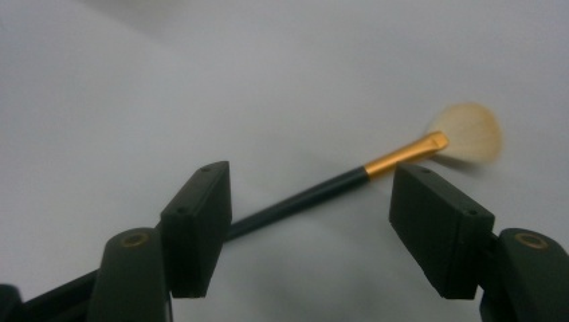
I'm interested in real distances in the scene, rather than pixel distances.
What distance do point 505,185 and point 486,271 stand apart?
0.221 feet

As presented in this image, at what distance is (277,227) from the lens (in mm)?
127

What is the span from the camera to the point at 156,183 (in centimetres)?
14.0

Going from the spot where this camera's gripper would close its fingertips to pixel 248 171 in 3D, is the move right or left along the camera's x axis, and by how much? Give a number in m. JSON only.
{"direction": "left", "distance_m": 0.025}

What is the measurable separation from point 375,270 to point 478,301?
3.6 centimetres

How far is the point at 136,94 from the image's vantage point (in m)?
0.153

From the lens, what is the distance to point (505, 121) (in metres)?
0.120

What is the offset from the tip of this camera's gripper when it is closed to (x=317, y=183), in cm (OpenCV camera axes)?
(0.6, 0.3, 1.5)

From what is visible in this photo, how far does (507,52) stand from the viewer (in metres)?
0.126

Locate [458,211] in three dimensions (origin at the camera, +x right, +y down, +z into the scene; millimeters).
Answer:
(40, 12, 67)

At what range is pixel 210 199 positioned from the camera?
0.078 metres

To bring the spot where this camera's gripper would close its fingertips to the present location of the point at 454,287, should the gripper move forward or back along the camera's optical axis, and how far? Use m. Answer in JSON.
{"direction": "back", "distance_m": 0.043}

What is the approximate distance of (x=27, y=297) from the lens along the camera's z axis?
0.139 m

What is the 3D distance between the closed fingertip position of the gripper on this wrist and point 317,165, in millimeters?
19

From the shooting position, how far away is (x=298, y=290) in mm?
120

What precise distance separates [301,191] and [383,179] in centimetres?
3.5

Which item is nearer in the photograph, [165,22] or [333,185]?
[333,185]

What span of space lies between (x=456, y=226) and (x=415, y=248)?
19 mm

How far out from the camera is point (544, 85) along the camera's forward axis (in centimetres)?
12.1

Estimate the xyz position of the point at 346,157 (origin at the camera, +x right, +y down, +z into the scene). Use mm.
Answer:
(28, -2, 128)

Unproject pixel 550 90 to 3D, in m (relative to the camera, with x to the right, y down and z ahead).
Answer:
(0.111, -0.029, 0.120)

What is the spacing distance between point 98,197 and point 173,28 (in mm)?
97

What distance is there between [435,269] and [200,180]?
0.067m

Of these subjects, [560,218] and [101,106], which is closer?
[560,218]

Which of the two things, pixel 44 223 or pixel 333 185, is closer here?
pixel 333 185
